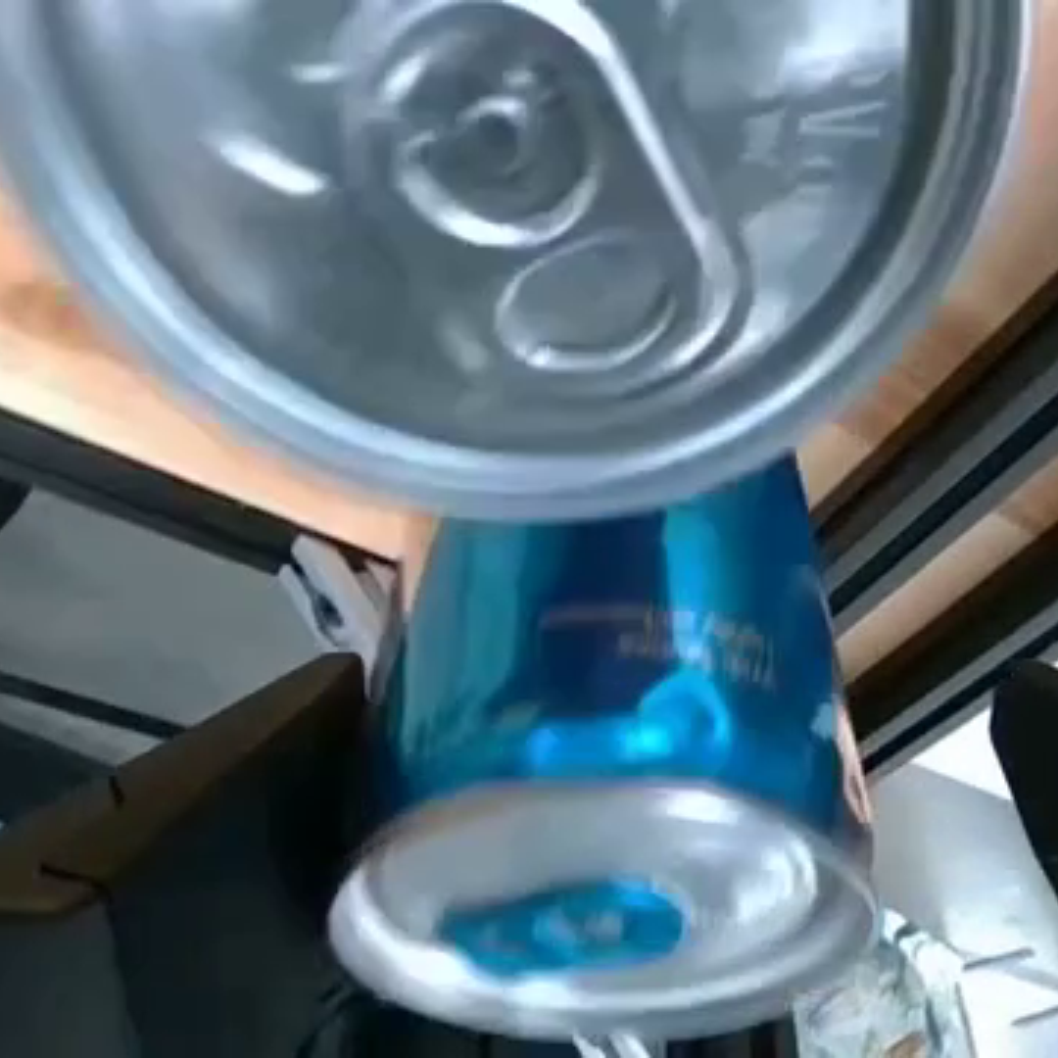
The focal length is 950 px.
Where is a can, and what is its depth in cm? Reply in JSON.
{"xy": [527, 245], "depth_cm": 5.3}
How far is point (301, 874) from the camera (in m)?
0.086
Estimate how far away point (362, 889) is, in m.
0.080
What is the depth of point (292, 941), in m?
0.086
